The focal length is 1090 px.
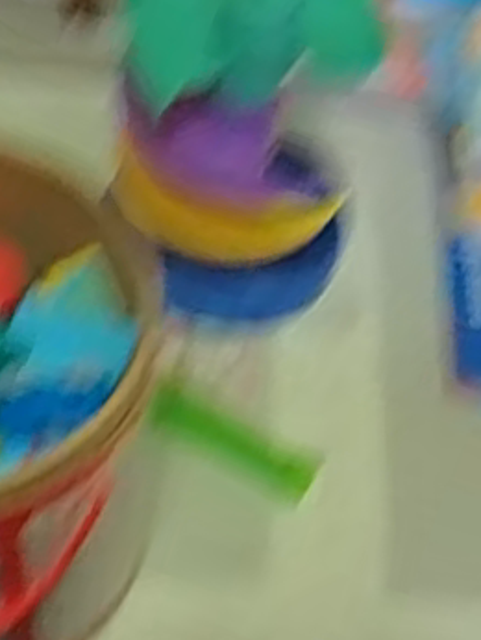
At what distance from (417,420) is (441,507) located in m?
0.064

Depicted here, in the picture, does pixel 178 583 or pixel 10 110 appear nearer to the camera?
pixel 178 583

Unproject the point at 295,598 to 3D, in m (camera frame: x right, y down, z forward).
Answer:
(0.034, 0.172, 0.663)

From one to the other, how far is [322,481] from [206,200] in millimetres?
194

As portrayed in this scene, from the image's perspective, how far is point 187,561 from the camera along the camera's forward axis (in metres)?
0.651

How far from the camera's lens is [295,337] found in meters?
0.763

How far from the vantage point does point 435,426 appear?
74.0 centimetres

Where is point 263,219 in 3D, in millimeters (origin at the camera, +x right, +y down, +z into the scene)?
(15, -64, 709)

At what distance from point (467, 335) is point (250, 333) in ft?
0.497

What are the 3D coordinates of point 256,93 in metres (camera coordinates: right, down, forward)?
(0.009, -0.134, 0.664)

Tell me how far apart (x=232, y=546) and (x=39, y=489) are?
0.771 ft

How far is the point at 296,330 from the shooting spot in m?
0.770

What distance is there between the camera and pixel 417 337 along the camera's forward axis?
2.539ft

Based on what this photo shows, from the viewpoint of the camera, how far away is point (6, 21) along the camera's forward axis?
0.807 meters

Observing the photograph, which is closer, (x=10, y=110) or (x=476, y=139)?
(x=476, y=139)

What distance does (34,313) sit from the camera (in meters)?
0.565

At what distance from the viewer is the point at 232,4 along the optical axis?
2.075 feet

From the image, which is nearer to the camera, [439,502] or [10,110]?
[439,502]

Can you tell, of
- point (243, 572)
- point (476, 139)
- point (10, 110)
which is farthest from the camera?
point (10, 110)

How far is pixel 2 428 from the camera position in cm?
52.9

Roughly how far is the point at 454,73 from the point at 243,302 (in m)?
0.241

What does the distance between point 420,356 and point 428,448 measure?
0.071 m

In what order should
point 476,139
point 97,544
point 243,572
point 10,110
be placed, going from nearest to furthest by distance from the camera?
point 97,544 < point 243,572 < point 476,139 < point 10,110
